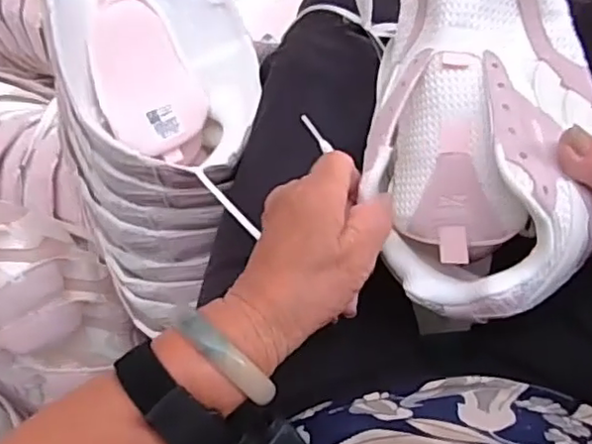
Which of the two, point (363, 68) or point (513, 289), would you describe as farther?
point (363, 68)

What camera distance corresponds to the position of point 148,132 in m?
0.480

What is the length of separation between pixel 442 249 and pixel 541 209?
68 mm

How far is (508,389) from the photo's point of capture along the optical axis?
341mm

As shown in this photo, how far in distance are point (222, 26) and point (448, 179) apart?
238 mm

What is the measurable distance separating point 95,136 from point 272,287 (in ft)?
0.605

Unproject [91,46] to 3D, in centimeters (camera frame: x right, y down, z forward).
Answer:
(-13.9, -11.9, 45.1)

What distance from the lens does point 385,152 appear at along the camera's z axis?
34.1 centimetres

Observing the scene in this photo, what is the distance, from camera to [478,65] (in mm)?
352

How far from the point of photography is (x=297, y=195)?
1.048 ft

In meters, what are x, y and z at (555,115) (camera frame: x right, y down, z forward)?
(0.141, -0.056, 0.338)

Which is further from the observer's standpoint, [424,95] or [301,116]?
[301,116]

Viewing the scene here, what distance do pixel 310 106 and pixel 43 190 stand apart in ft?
1.219

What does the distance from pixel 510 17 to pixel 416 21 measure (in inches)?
2.29

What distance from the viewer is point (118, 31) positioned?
1.521 ft

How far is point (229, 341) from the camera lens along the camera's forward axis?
0.291 meters

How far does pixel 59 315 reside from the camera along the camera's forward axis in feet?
1.780

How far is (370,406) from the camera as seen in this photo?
13.54 inches

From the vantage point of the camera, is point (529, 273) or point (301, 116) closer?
point (529, 273)

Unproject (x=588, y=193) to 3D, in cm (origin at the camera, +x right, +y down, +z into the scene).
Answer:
(15.1, -1.4, 31.8)

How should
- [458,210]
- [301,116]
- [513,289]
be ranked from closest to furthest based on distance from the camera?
[513,289]
[458,210]
[301,116]

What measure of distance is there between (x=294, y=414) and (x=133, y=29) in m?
0.297

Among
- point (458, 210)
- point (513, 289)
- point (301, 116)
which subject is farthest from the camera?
point (301, 116)
